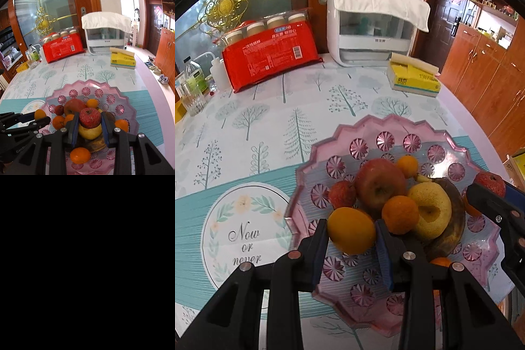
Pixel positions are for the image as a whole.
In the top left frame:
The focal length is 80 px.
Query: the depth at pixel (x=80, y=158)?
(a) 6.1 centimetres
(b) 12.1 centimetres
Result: (b) 12.1 centimetres
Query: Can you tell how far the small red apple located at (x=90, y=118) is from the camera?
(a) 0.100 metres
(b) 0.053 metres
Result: (a) 0.100 metres
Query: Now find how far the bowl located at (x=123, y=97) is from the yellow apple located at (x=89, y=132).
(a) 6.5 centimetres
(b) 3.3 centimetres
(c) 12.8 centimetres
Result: (c) 12.8 centimetres
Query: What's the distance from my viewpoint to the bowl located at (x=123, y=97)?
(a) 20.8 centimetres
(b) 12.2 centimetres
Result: (a) 20.8 centimetres
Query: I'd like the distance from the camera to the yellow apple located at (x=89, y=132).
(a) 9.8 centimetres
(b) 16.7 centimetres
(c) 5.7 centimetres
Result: (b) 16.7 centimetres
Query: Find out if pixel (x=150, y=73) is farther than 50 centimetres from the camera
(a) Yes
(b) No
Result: (b) No
